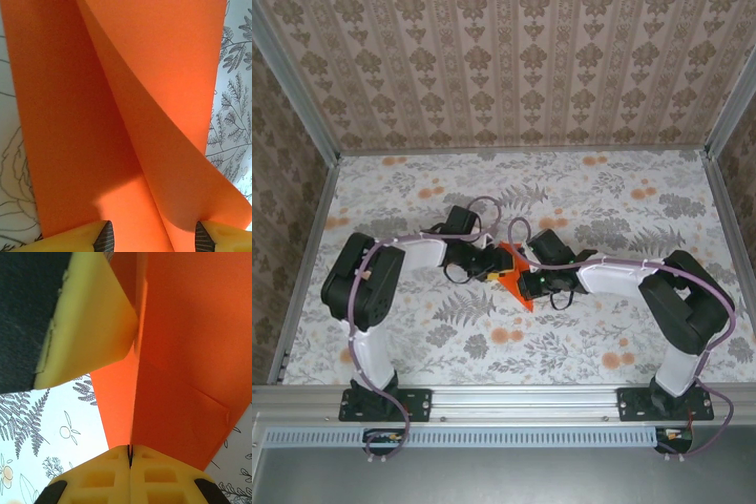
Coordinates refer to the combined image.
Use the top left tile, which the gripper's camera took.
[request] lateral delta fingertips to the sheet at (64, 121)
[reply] Left by 2.9 centimetres.
